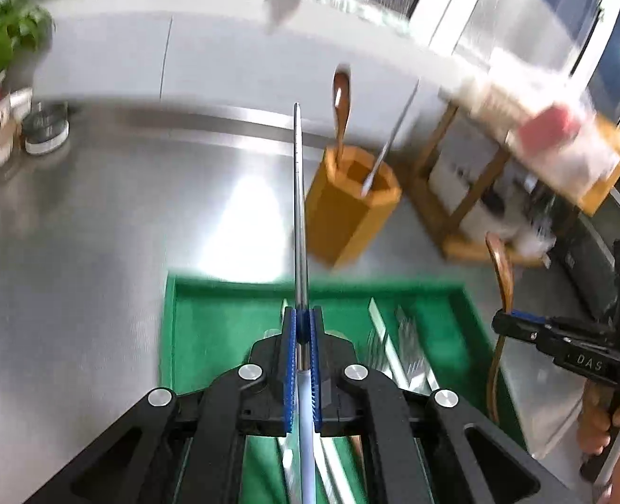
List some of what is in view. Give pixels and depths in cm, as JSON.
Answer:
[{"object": "metal chopstick", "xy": [300, 203], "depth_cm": 14.7}, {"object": "green tray", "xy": [218, 316], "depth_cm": 23.2}]

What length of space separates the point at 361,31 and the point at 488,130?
0.791 ft

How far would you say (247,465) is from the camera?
16.0 centimetres

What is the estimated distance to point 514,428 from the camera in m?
0.212

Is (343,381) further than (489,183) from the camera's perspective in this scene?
No

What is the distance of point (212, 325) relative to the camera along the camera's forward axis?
0.224 metres

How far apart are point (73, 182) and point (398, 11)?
1.844ft

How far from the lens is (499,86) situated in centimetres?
35.7

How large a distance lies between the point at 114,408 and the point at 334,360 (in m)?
0.188

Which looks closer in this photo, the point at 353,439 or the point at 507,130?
the point at 353,439

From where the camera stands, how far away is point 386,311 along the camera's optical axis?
0.298 meters

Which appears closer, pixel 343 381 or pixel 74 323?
pixel 343 381

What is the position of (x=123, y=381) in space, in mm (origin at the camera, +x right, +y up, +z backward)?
(-144, -102, -175)

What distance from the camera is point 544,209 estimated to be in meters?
0.492

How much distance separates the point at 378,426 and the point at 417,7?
1.859 ft

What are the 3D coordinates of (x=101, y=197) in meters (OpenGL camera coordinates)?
(-0.246, 0.062, -0.275)

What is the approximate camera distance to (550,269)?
0.596 metres

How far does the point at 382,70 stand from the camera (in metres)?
0.404
